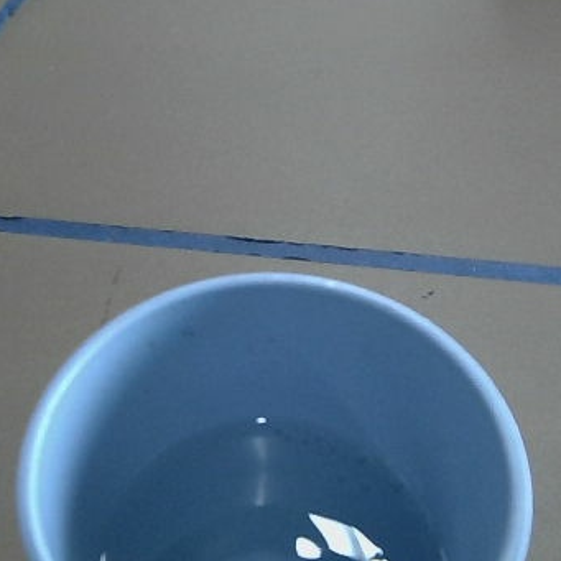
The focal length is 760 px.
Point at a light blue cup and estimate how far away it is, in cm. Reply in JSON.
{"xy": [275, 489], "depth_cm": 21.1}
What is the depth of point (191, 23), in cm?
43.6
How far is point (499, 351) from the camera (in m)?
0.273
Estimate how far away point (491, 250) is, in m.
0.309
